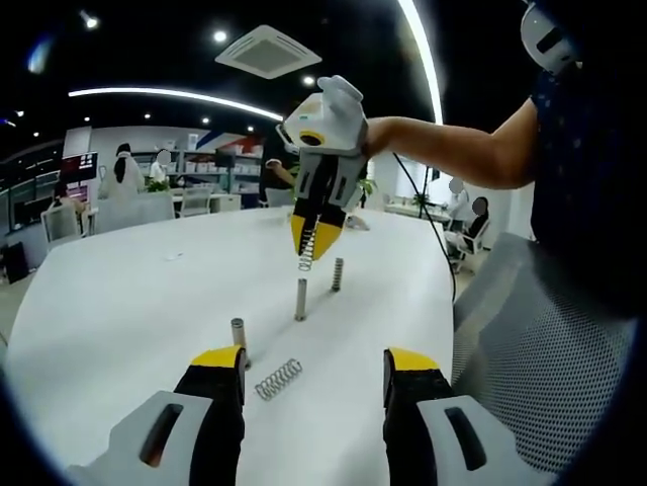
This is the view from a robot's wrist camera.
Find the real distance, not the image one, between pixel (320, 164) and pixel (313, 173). About 14 millimetres, straight-line.
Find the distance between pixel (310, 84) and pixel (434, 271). Approximately 3815 millimetres.
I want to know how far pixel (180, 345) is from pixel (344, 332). Close to 205 millimetres.
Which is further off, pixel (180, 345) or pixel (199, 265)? It would be pixel (199, 265).
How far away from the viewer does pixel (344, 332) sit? Maybe 262 millimetres.
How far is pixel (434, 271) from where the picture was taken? Pixel (434, 271) sits about 504 millimetres away.
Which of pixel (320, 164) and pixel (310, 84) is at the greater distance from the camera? Pixel (310, 84), I'd say.
